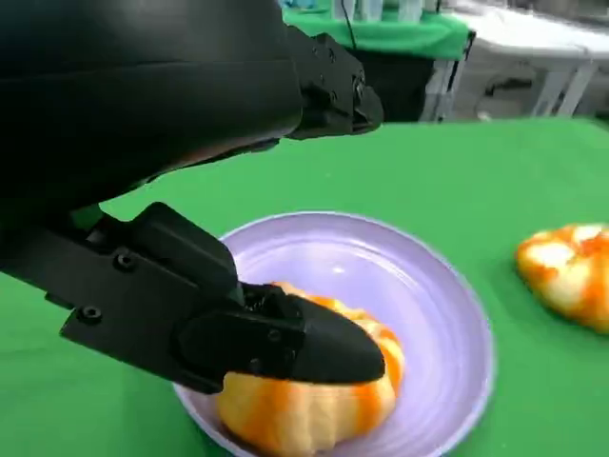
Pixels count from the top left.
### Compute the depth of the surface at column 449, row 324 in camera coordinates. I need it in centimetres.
Approximately 24.7 cm

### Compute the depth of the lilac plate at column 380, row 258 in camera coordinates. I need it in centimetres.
Approximately 29.2 cm

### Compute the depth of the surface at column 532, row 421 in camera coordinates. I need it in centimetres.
Approximately 20.6 cm

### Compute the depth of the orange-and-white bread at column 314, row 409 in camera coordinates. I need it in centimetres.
Approximately 16.7 cm

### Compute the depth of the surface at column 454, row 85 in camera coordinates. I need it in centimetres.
Approximately 83.3 cm

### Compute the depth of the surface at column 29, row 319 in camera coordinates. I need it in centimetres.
Approximately 24.2 cm

